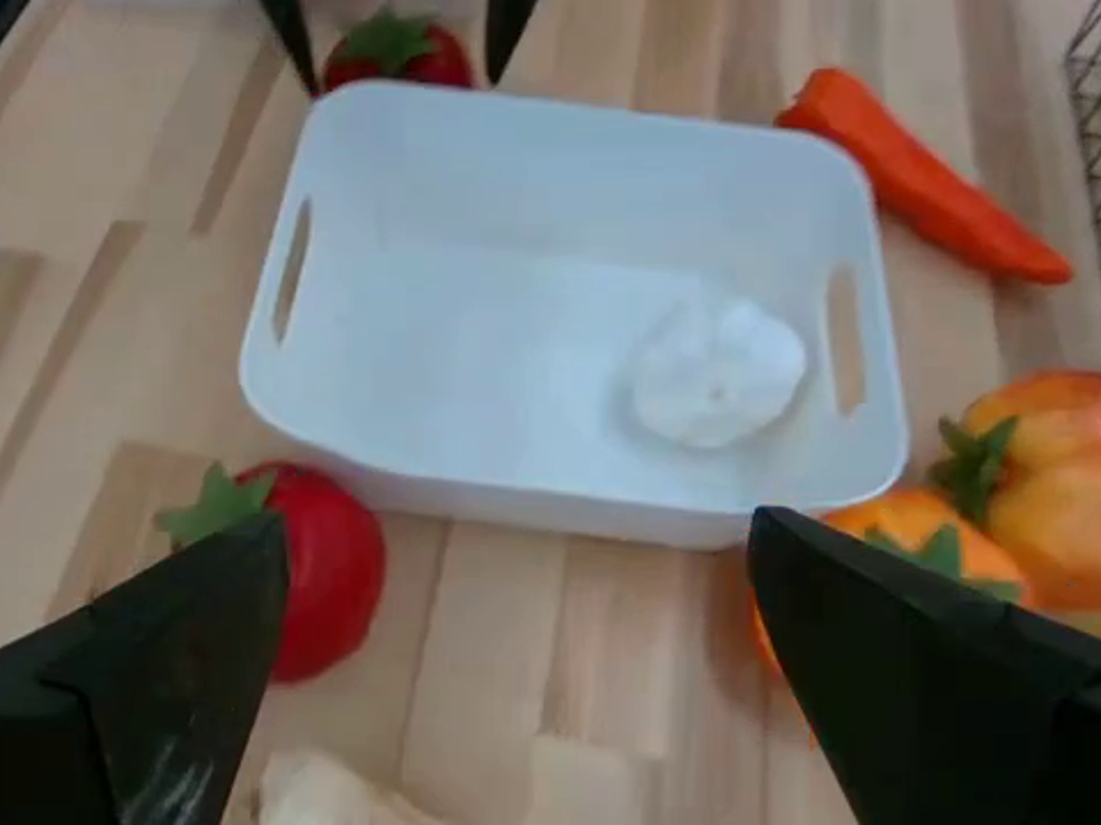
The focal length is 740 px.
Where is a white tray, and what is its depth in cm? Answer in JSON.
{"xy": [501, 221], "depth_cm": 31.4}
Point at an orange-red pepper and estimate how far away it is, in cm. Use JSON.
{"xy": [943, 207], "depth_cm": 33.0}
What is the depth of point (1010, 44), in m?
0.41
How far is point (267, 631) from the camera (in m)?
0.10
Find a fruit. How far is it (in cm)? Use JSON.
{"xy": [400, 46], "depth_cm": 29.2}
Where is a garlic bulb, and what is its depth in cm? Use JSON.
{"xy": [721, 358], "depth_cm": 25.7}
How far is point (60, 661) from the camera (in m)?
0.06
